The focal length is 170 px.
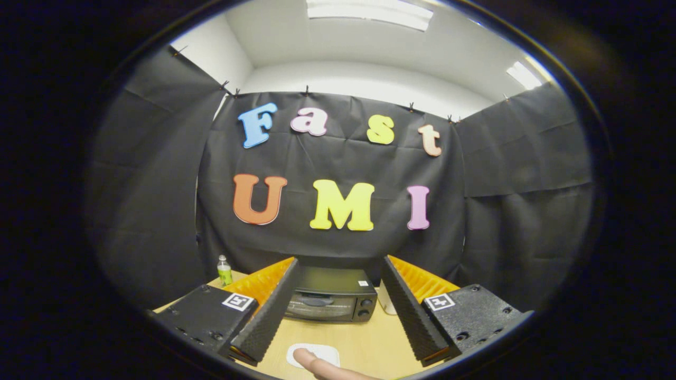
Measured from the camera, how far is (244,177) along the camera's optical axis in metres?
0.840

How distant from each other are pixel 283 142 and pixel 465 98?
1.833m

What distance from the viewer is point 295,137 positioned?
36.64 inches

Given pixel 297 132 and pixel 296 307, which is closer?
pixel 296 307

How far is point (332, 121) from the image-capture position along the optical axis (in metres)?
0.975

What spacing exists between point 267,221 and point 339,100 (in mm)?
982

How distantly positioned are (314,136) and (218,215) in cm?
74.7

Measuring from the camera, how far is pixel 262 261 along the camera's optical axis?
76.1 cm

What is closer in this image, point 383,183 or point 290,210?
point 290,210

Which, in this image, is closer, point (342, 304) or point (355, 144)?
point (342, 304)

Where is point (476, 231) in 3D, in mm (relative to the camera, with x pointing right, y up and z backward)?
(842, -252, -819)

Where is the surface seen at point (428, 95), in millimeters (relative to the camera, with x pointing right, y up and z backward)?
(747, 1000, -1104)

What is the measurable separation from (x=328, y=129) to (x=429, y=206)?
0.802 metres

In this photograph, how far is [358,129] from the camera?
98.0cm

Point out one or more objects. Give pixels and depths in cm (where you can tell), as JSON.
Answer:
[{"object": "small white plate", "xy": [317, 351]}, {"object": "table", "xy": [369, 343]}, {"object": "small bottle", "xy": [225, 271], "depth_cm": 49.4}]

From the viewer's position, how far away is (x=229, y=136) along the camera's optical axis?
0.862 meters

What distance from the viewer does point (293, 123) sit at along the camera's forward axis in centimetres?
93.6

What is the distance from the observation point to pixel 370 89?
3.463ft
